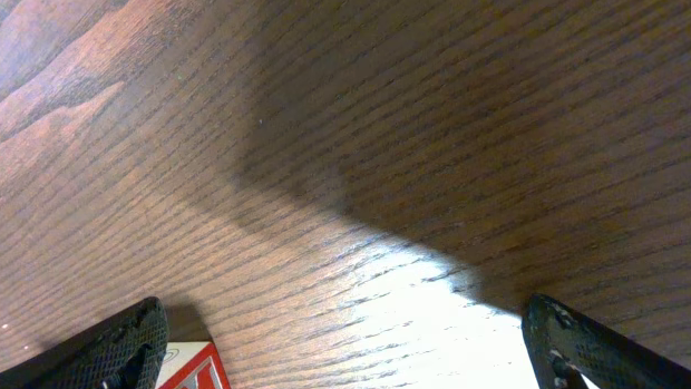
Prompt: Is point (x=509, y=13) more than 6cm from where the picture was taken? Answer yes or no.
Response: Yes.

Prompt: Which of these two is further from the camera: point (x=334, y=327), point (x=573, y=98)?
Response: Point (x=334, y=327).

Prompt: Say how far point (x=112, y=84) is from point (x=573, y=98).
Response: 14.5cm.

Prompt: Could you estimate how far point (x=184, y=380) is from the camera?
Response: 12.3cm.

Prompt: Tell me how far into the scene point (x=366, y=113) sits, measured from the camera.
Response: 10.0cm.

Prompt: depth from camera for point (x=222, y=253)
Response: 12.8cm.

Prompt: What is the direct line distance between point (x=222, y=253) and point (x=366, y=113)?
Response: 7.2cm.

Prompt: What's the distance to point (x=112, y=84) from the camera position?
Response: 12.8cm.

